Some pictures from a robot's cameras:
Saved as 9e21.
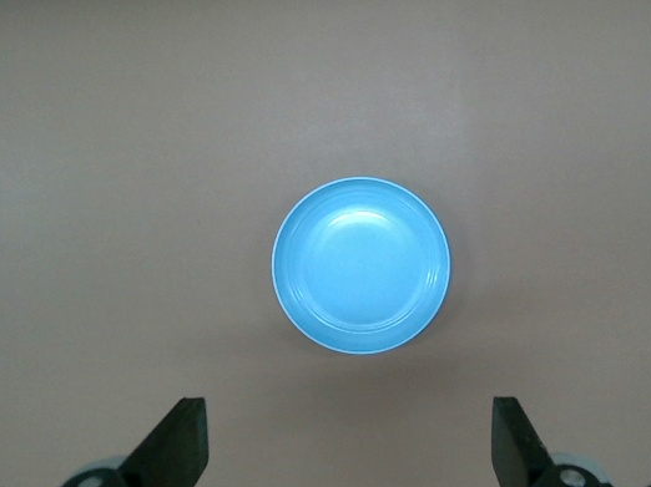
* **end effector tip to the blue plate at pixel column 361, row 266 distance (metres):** 0.391
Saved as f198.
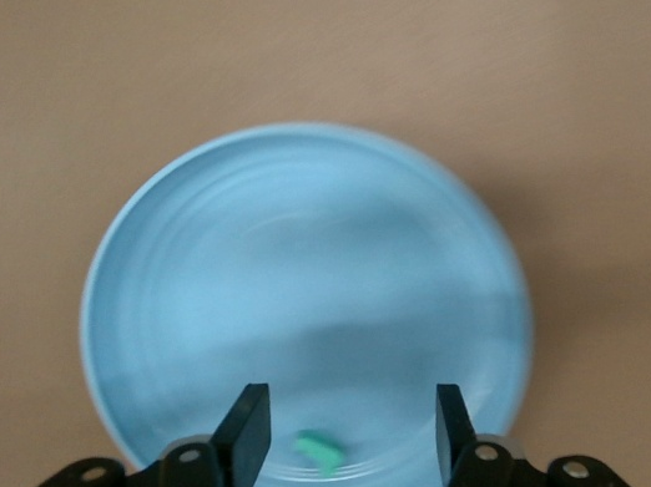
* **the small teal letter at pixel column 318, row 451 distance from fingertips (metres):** 0.094
